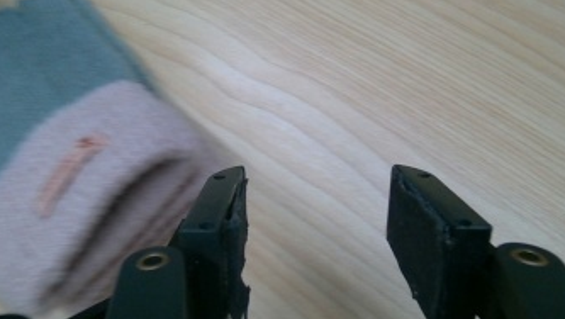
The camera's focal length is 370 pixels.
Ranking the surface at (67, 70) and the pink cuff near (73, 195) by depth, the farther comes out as the surface at (67, 70).
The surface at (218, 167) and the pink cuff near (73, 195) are 5.7 cm apart.
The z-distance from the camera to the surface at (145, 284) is 6.2 cm.
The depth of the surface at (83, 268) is 11.9 cm.
